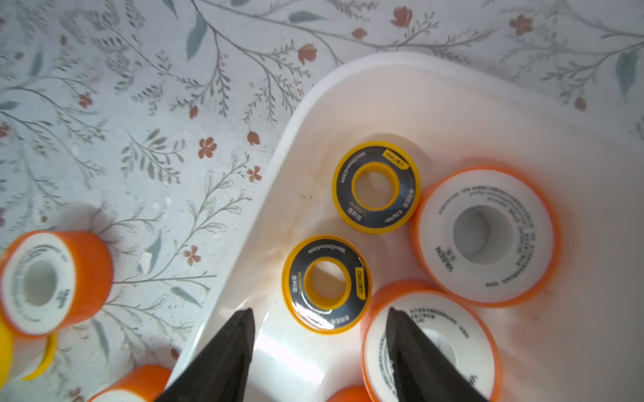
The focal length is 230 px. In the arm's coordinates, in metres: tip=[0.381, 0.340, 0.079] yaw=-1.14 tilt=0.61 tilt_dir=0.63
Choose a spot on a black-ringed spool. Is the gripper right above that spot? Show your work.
Black-ringed spool: pixel (299, 289)
Spot straight below the gripper: (332, 287)
Offset right in the image: about -0.020 m
Offset up in the image: about 0.002 m
Image right, in the arm's axes = (cos(yaw), sin(yaw)) = (cos(-1.14), sin(-1.14)) = (0.418, -0.909)
Image up, in the arm's axes = (-sin(yaw), cos(yaw)) = (0.909, 0.418)
Move = offset right * image right + offset up * image up = -0.020 * (0.418, -0.909) + 0.002 * (0.909, 0.418) = (-0.007, 0.019) m
Goal = tip + move = (0.381, 0.340) + (-0.007, 0.019) = (0.374, 0.359) m
Length of the move = sqrt((-0.007)^2 + 0.019^2) = 0.02025 m
Lined up (within 0.02 m)? 0.02025 >= 0.02, so no
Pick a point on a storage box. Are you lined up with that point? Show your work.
Storage box: pixel (452, 90)
Spot straight below the gripper: (332, 287)
Offset right in the image: about 0.060 m
Offset up in the image: about 0.097 m
Image right, in the arm's axes = (cos(yaw), sin(yaw)) = (cos(-1.14), sin(-1.14)) = (0.418, -0.909)
Image up, in the arm's axes = (-sin(yaw), cos(yaw)) = (0.909, 0.418)
Move = offset right * image right + offset up * image up = 0.060 * (0.418, -0.909) + 0.097 * (0.909, 0.418) = (0.113, -0.014) m
Goal = tip + move = (0.381, 0.340) + (0.113, -0.014) = (0.494, 0.326) m
Length of the move = sqrt(0.113^2 + (-0.014)^2) = 0.114 m
Lined up (within 0.02 m)? 0.114 >= 0.02, so no
